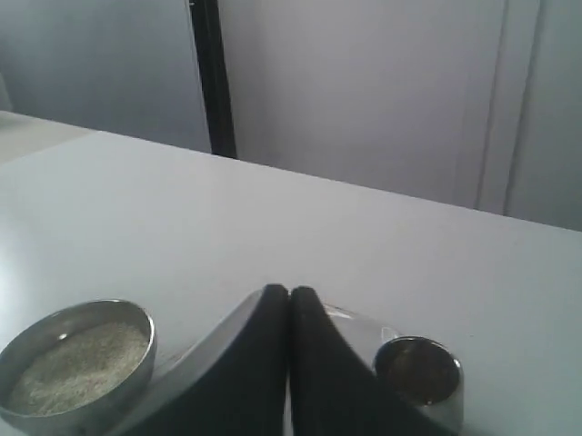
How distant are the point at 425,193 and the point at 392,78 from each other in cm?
25.7

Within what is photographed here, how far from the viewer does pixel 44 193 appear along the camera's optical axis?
0.924 m

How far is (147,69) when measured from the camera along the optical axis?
1284 millimetres

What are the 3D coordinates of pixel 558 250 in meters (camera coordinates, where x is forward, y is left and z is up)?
(0.603, -0.358, -0.071)

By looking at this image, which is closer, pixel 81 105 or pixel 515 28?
pixel 515 28

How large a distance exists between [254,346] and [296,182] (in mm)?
790

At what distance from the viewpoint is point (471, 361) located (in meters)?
0.452

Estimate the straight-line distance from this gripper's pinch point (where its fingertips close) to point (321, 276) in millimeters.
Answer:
481

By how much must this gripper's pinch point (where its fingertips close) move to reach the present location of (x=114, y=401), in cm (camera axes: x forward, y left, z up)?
(26.1, 14.7, -14.0)

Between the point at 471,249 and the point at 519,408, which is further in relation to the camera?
the point at 471,249

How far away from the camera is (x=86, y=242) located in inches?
28.45

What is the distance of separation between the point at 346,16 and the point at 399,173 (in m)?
0.346

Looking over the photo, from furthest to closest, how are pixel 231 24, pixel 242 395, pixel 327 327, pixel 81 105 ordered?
pixel 81 105 → pixel 231 24 → pixel 327 327 → pixel 242 395

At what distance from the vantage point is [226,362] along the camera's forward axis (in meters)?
0.080

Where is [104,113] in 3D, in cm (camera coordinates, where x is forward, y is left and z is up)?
(146.3, 60.2, 27.0)

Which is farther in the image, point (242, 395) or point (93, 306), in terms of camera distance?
point (93, 306)

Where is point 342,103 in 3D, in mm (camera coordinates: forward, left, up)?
(991, -116, 208)

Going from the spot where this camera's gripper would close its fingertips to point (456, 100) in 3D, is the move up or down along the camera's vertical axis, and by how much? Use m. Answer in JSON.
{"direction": "up", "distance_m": 0.217}

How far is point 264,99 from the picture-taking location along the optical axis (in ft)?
3.668

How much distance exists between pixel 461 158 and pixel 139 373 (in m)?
0.732

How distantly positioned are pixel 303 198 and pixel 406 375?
0.454 m

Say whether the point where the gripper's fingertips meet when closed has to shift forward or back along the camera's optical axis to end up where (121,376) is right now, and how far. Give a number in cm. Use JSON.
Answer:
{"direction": "forward", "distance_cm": 29.5}

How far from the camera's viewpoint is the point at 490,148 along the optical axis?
2.845 feet

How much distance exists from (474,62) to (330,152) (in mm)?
365

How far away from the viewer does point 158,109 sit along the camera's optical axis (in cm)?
133.0

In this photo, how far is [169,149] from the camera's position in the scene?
111.8 cm

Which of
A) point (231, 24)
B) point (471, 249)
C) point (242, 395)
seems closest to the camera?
point (242, 395)
